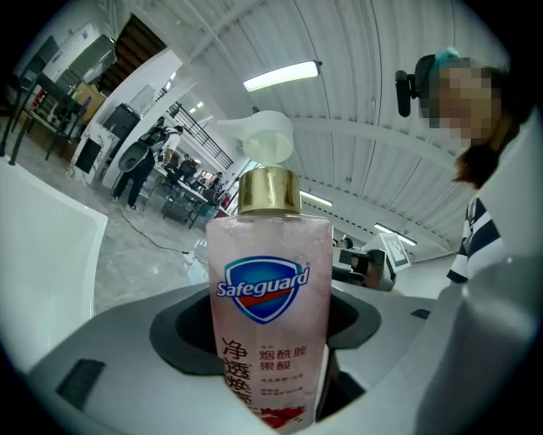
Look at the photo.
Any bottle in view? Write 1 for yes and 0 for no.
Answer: 1
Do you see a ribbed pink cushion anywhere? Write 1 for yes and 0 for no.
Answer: 0
